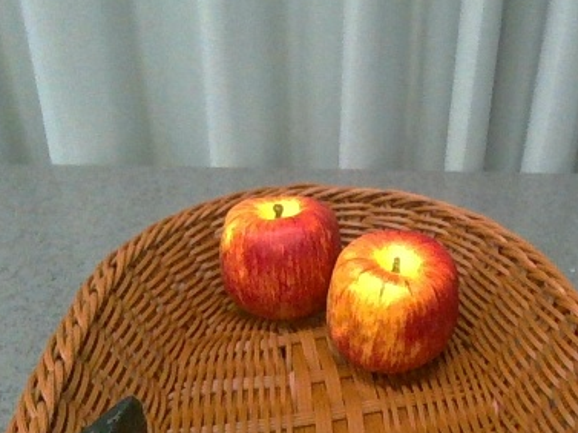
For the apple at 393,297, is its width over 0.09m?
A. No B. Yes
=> A
